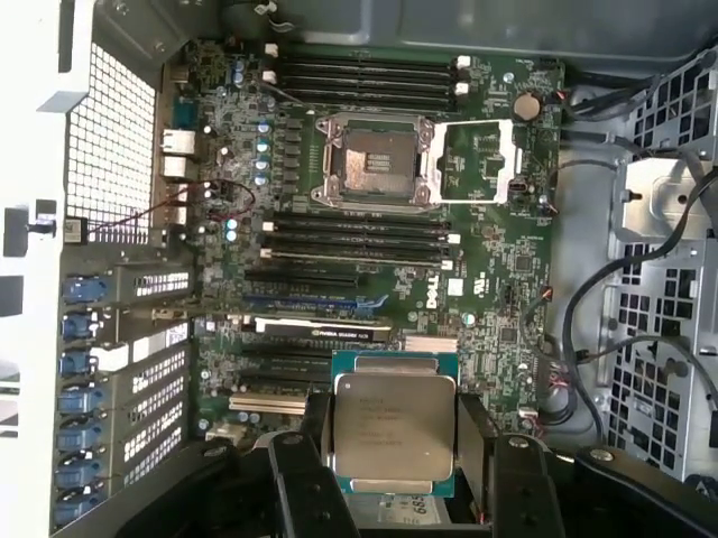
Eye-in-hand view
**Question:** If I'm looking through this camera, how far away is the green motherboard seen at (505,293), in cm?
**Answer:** ~35.5 cm

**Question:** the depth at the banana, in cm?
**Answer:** No banana in view

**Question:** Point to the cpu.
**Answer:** (394,425)

